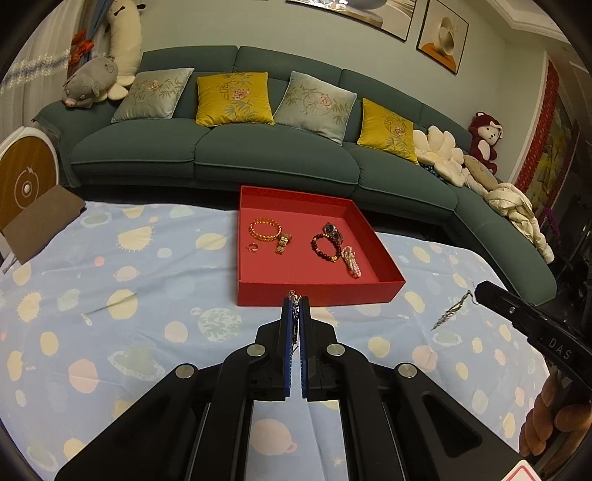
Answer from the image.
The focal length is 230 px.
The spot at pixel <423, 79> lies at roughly 1.28 m from the camera.
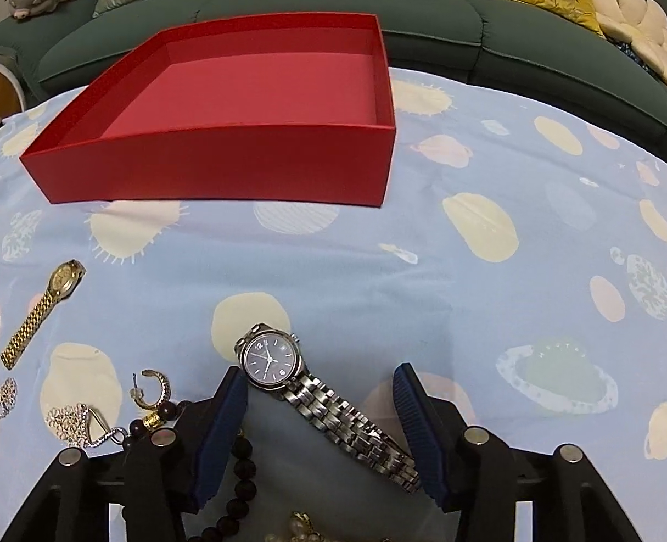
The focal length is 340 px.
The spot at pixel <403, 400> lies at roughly 0.11 m from the camera.
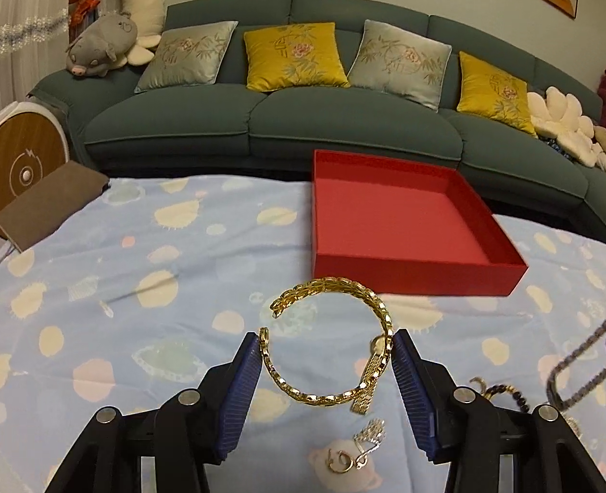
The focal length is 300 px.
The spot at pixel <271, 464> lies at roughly 0.16 m from the camera.
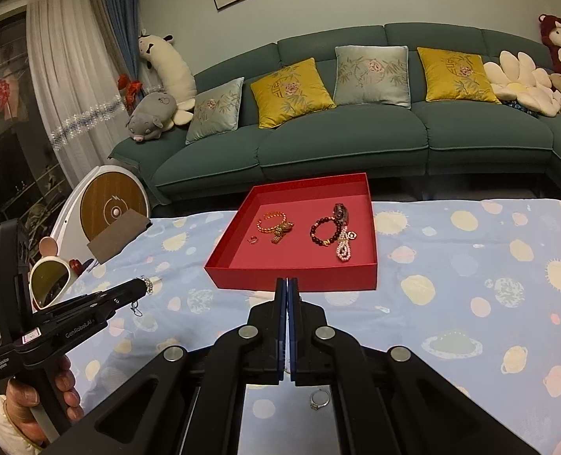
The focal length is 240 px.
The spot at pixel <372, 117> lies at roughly 0.89 m from the camera.
